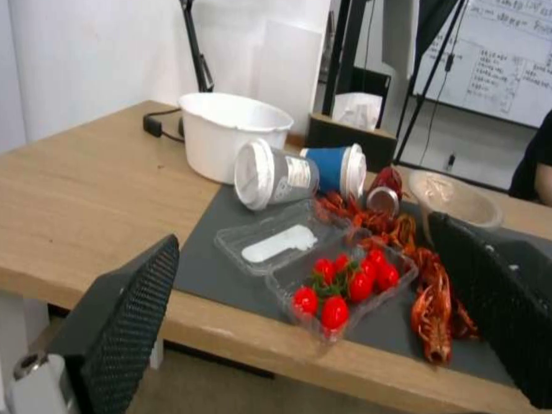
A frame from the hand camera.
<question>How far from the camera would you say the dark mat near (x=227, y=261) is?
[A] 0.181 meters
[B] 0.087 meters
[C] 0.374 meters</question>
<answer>[C]</answer>
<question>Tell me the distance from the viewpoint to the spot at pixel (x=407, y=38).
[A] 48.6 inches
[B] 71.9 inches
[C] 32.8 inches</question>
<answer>[A]</answer>
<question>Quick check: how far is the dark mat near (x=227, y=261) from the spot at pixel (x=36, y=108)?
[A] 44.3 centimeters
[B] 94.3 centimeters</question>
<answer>[B]</answer>
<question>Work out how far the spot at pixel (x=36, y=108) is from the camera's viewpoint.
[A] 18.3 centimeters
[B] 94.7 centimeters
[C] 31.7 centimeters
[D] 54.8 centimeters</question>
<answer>[B]</answer>
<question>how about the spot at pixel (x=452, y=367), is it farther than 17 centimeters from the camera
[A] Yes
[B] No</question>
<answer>[A]</answer>
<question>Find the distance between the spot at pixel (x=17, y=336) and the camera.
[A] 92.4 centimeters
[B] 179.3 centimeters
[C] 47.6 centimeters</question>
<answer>[C]</answer>
